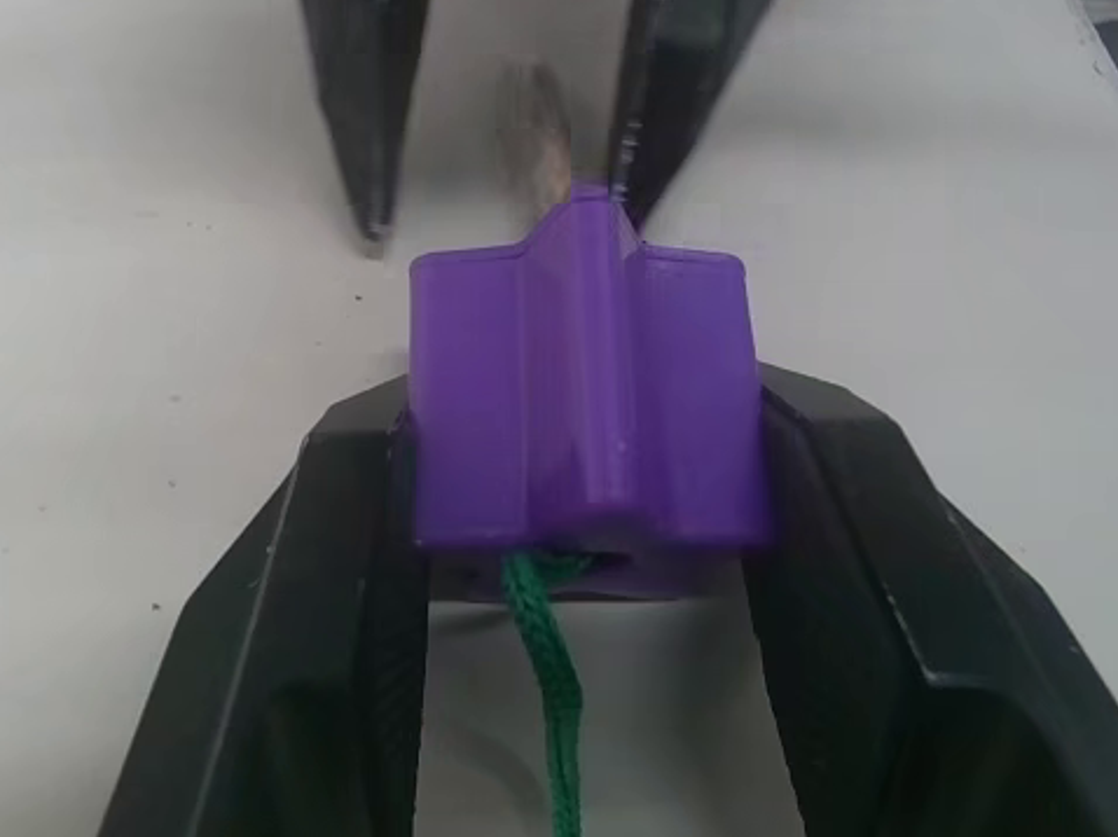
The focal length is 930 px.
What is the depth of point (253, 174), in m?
0.12
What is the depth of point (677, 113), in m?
0.10
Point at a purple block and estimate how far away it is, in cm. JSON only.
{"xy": [581, 375], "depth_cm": 7.4}
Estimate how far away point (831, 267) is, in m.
0.11
